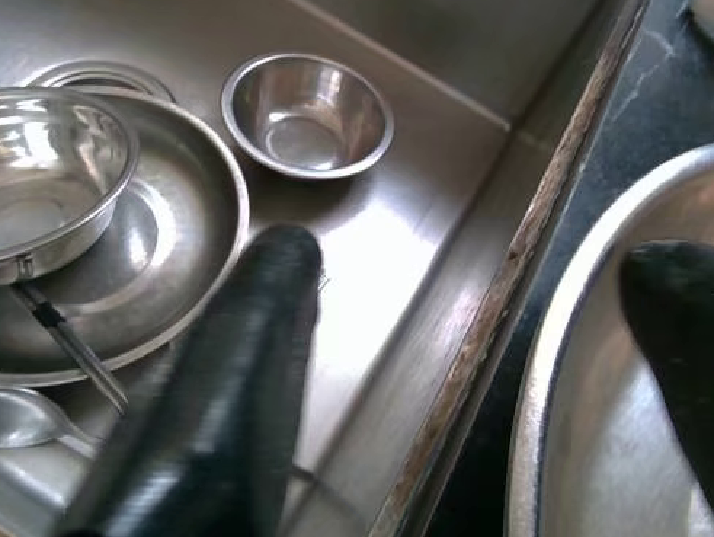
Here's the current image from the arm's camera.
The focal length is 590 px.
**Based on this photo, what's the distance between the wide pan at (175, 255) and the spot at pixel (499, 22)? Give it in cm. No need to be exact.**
29cm

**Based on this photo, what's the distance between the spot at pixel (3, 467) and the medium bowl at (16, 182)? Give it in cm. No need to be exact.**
16cm

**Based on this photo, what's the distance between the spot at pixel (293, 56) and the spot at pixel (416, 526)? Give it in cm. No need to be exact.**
38cm

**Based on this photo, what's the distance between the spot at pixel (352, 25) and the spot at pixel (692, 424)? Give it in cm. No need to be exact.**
46cm

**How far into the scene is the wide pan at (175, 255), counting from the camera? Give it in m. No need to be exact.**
0.35m

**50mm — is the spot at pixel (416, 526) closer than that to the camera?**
No

